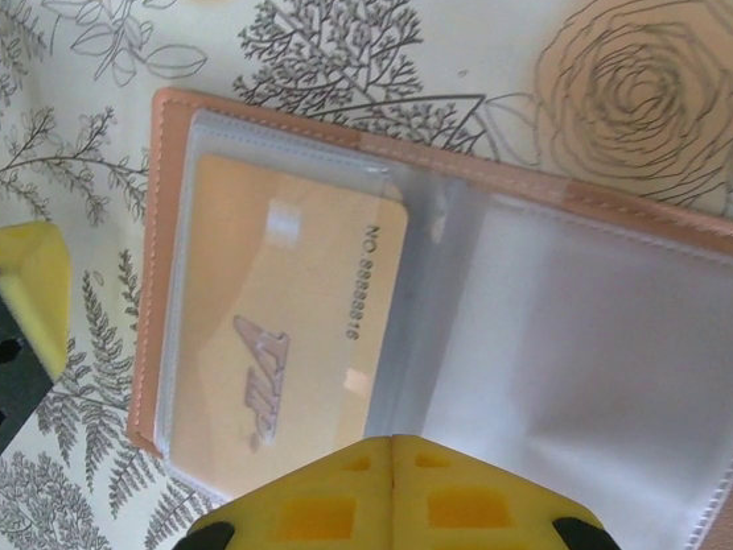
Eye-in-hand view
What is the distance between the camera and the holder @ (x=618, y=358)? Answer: 3.8 in
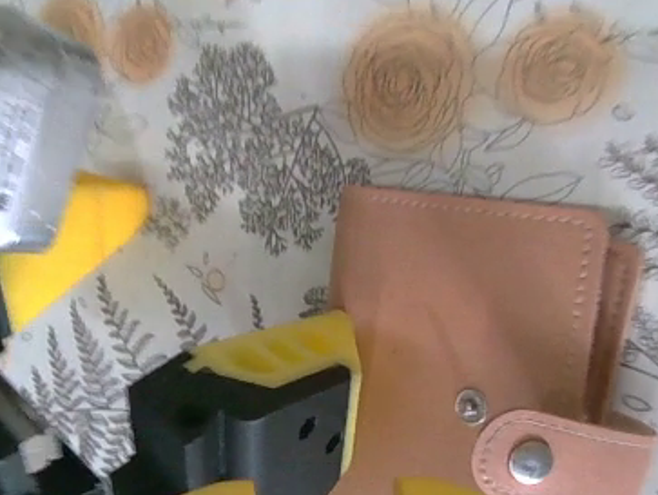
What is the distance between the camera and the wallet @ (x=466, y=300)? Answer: 7.1 in
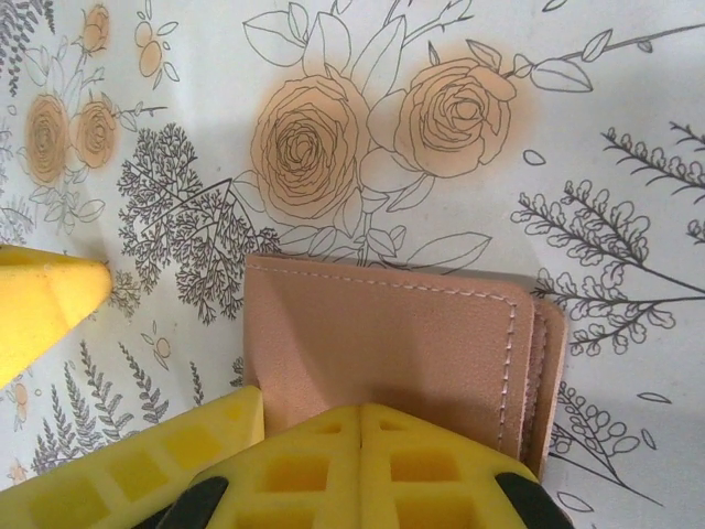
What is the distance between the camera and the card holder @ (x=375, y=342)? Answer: 4.0 in
